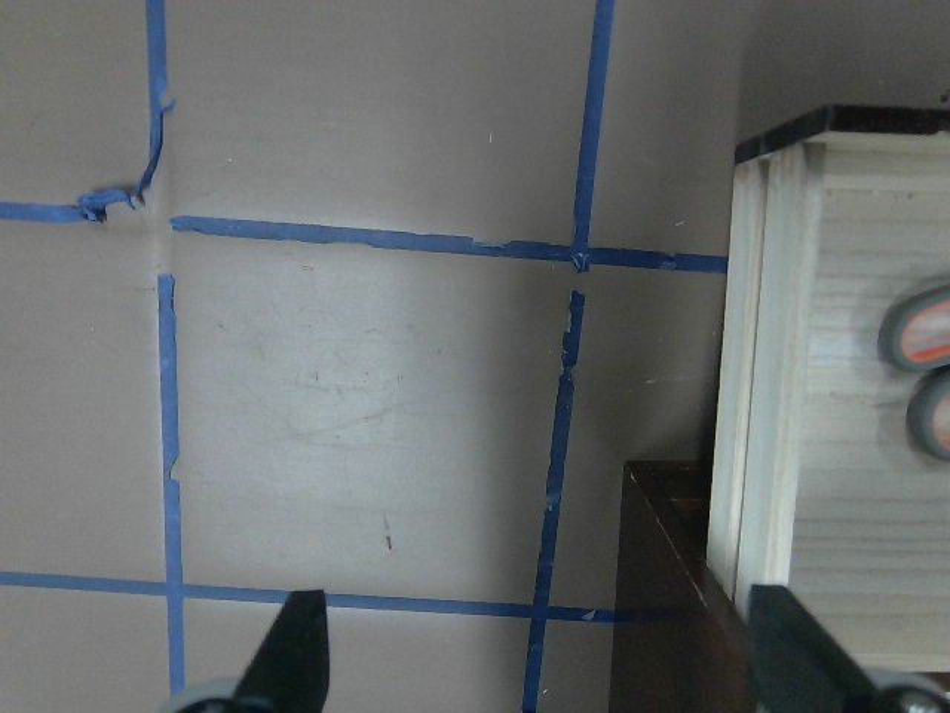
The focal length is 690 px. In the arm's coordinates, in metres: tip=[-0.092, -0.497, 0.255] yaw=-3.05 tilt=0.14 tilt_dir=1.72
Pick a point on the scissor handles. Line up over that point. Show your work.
Scissor handles: pixel (928, 329)
Where the gripper would land: (495, 347)
Error right in the picture ≈ 0.185 m
Error up in the picture ≈ 0.033 m
Picture right, in the arm's axes = (cos(yaw), sin(yaw)) = (cos(-3.05), sin(-3.05)) = (-0.996, -0.091)
Picture up, in the arm's axes = (-sin(yaw), cos(yaw)) = (0.091, -0.996)
Move = error right × picture right + error up × picture up = 0.185 × (-0.996, -0.091) + 0.033 × (0.091, -0.996) = (-0.181, -0.050) m
Target = tip + move = (-0.092, -0.497) + (-0.181, -0.050) = (-0.273, -0.547) m
Length of the move = √((-0.181)² + (-0.050)²) = 0.188 m
Already lined up (within 0.02 m)? 0.188 ≥ 0.02, so no
